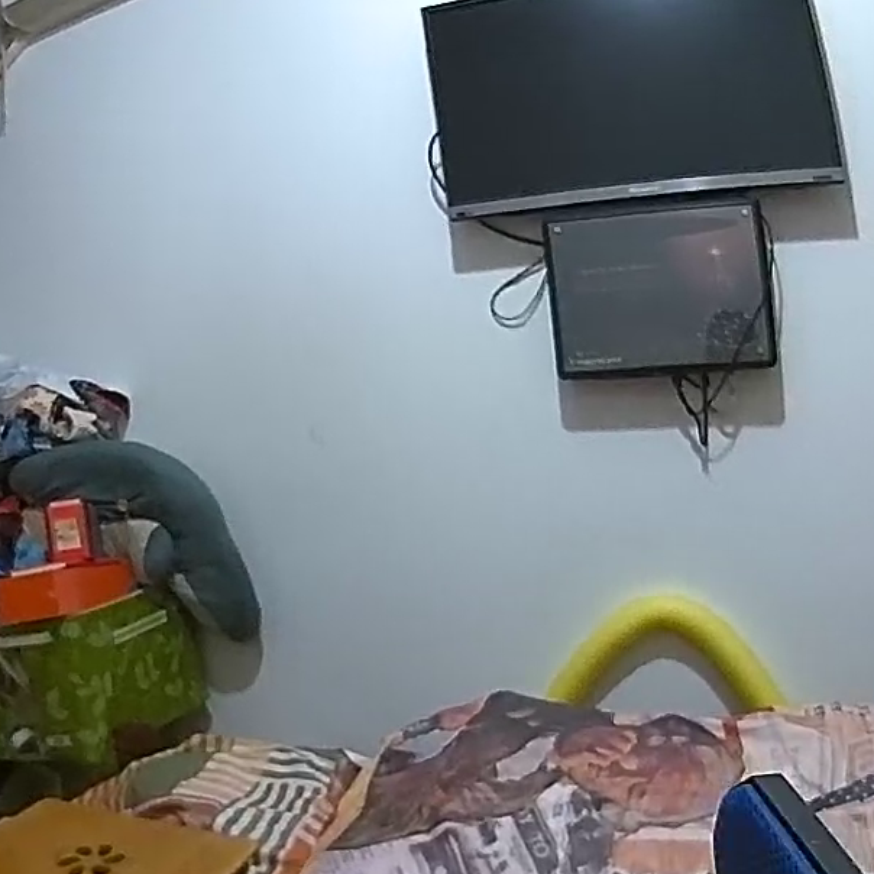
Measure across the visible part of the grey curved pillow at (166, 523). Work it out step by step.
True span ≈ 51.2 cm
Edge pixels: (52, 447), (251, 580)
Span in pixels = √((251 − 52)² + (580 − 447)²) = 239 px
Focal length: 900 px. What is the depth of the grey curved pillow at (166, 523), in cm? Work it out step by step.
Depth = focal length × true span ÷ span in pixels = 900 × 51.2 ÷ 239 = 192.8 cm
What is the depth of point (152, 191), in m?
1.91
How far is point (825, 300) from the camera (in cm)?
138.4
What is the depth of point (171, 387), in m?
1.98
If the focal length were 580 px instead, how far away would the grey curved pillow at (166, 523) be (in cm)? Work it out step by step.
Depth = focal length × true span ÷ span in pixels = 580 × 51.2 ÷ 239 = 124.3 cm
